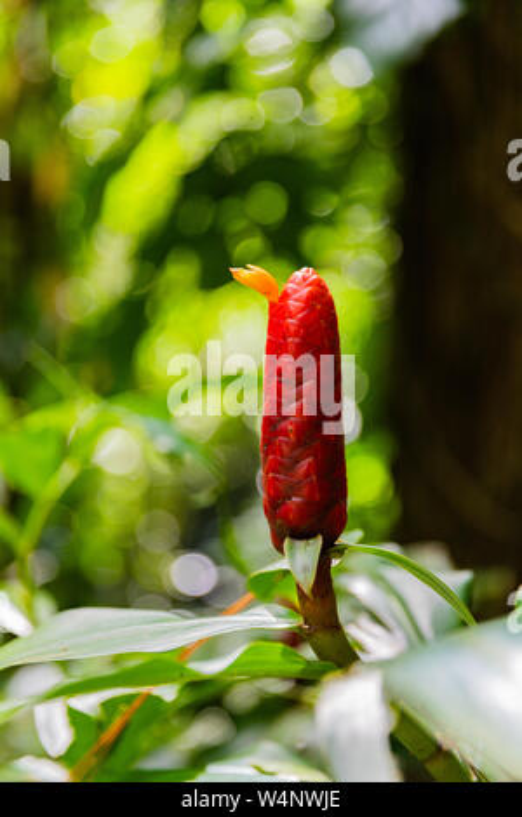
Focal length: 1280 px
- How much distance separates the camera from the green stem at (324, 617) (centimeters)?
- About 47.5 centimeters
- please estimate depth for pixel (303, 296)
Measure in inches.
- About 18.4 inches
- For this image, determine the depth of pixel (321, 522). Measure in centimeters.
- About 47.0 centimeters
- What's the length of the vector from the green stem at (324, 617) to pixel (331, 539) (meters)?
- About 0.029 meters
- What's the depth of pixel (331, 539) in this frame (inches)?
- About 18.7 inches
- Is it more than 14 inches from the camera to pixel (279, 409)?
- Yes
